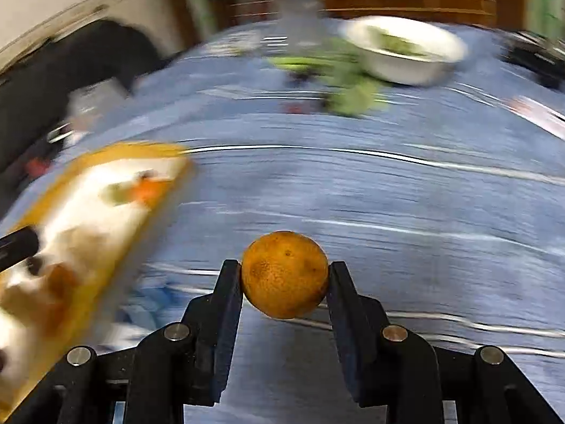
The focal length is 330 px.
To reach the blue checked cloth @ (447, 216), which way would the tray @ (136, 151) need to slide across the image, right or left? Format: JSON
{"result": "right"}
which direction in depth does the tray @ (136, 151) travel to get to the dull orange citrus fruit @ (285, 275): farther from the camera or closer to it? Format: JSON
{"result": "closer"}
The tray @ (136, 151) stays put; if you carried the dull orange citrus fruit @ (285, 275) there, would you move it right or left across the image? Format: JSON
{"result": "left"}
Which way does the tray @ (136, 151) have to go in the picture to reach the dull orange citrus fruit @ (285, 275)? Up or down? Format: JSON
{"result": "down"}
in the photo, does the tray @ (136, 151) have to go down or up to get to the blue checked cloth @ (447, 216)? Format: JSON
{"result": "down"}
